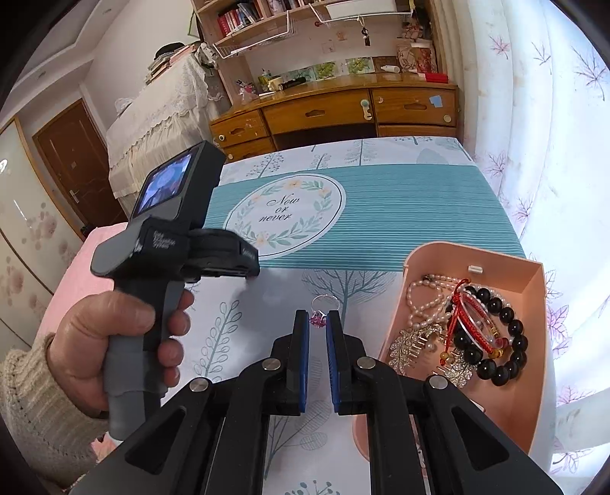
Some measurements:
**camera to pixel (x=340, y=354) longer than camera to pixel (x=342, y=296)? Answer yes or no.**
no

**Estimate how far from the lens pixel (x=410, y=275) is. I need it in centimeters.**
18.7cm

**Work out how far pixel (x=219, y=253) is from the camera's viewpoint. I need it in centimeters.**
13.8cm

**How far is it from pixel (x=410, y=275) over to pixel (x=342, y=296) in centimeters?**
7.2cm

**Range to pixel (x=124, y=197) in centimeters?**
160.1cm

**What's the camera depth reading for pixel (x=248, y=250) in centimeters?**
17.7cm

